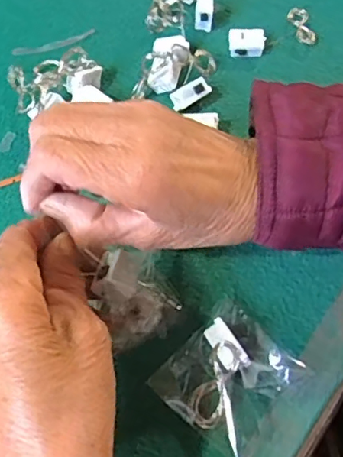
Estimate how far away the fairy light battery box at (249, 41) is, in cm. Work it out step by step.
Edge pixels: (228, 42), (265, 42)
Actual span ≈ 3.0 cm
Apparent span = 265 - 228 = 37 px
Focal length ≈ 540 px
Depth = focal length × actual span / apparent span = 540 × 3.0 / 37 = 43.8 cm
